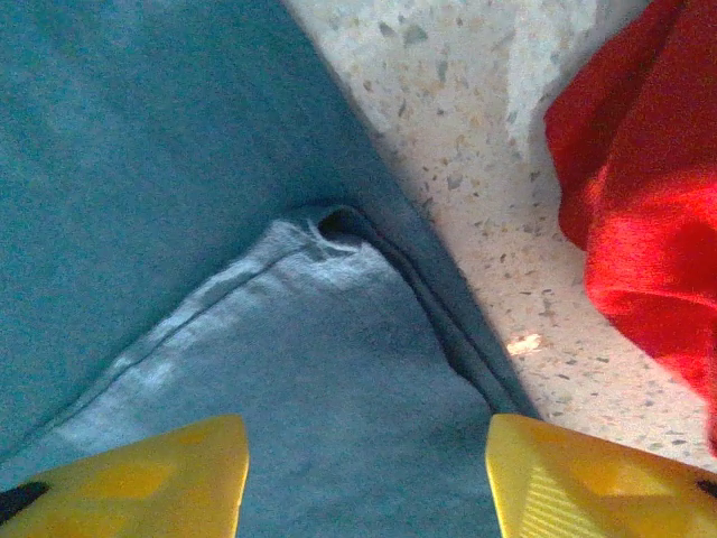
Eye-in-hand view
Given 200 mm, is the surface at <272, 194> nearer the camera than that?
Yes.

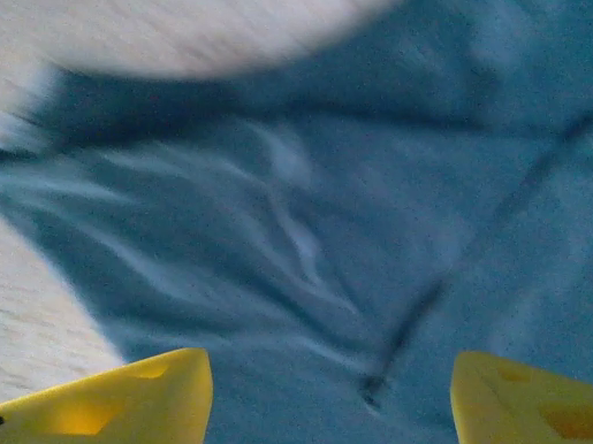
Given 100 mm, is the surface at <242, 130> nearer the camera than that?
No.

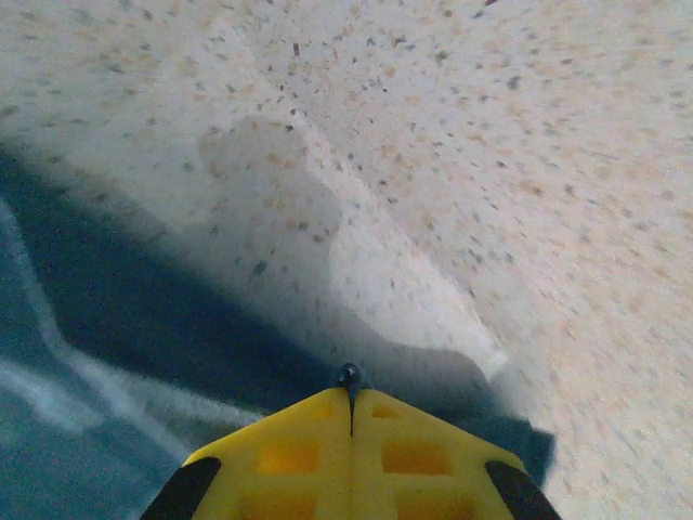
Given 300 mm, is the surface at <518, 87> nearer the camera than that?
Yes.

